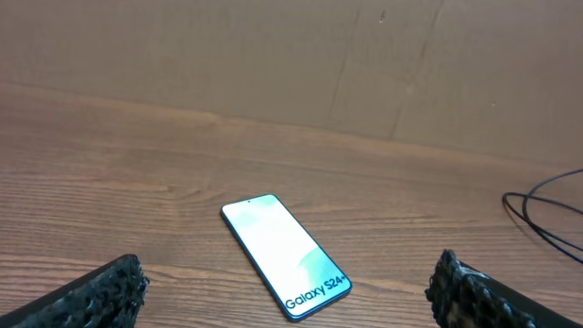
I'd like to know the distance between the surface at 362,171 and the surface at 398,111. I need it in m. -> 0.187 m
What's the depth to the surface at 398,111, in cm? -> 61.7 cm
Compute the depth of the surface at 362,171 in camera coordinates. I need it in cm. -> 51.0 cm
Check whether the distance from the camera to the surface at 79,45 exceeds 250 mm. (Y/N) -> Y
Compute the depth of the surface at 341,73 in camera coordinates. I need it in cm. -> 56.5 cm
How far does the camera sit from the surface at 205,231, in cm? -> 33.0 cm
